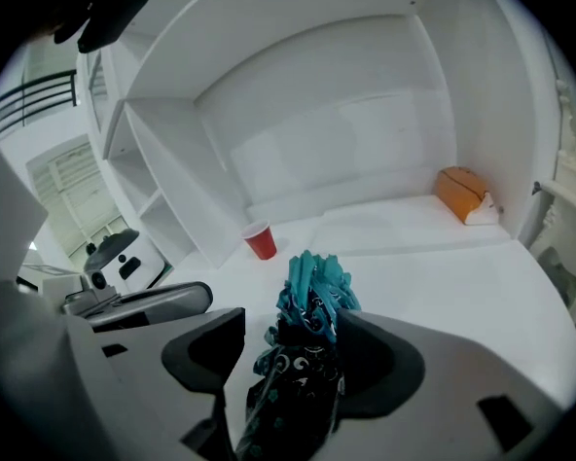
Prompt: Nearer to camera: the red cup near (260, 240), or the surface at (281, 133)?
Response: red cup near (260, 240)

Prompt: What's the depth to the surface at (282, 256)? [cm]
Response: 35.8

Prompt: From where the camera stands, is the surface at (357, 197) or the surface at (325, 104) closer?
Response: surface at (325, 104)

Prompt: How far back from the lens is the surface at (163, 254)? [cm]
Response: 49.3

Prompt: I'd like the distance from the camera to the surface at (165, 148). [cm]
Response: 28.7

